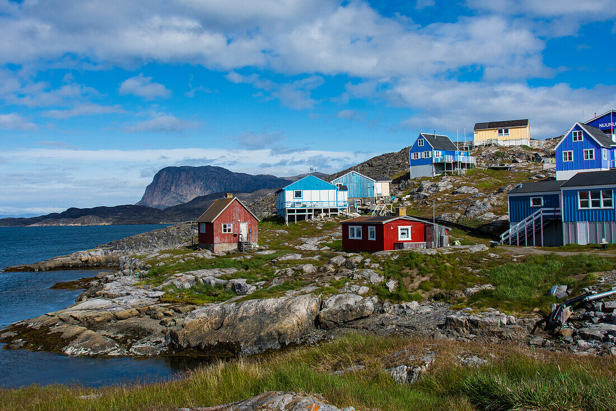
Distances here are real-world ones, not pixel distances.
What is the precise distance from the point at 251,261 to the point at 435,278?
16.9 metres

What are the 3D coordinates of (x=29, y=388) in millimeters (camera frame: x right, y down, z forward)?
(-9100, 5975, 13844)

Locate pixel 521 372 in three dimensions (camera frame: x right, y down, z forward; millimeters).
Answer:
(5465, 4254, 10820)

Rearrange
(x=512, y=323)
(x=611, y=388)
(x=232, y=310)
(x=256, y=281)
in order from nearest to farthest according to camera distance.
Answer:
1. (x=611, y=388)
2. (x=512, y=323)
3. (x=232, y=310)
4. (x=256, y=281)

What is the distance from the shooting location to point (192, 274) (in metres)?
34.8

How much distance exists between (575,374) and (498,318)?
11.1m

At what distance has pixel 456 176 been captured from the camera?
74938mm

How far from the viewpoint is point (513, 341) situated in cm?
1878

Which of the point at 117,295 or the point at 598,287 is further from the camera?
the point at 117,295

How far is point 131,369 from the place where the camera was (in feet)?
66.6

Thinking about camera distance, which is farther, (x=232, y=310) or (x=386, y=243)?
(x=386, y=243)

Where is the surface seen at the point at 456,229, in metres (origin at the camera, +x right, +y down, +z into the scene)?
(17.09, 2.78, 48.81)

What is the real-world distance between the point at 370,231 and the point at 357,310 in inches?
538

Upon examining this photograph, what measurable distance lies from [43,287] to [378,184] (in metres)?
50.0

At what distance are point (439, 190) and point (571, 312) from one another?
49243mm

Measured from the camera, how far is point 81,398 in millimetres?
11875

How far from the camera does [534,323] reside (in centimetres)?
2038

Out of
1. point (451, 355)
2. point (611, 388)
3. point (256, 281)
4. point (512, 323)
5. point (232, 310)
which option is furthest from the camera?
point (256, 281)

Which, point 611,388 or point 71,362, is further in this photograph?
point 71,362

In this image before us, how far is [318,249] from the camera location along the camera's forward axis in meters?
43.7

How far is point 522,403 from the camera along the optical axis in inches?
347

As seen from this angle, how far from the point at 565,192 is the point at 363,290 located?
2141 cm

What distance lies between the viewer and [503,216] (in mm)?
50344
